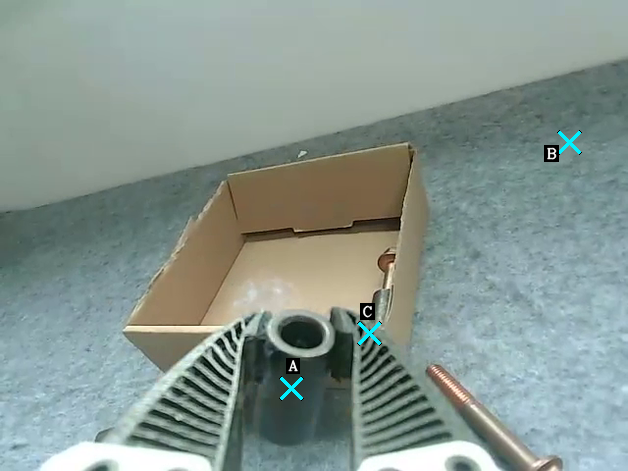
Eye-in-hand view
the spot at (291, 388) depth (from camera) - 11.4 centimetres
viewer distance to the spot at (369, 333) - 11.4 centimetres
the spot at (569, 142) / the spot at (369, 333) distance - 27.9 centimetres
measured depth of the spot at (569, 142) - 31.9 centimetres
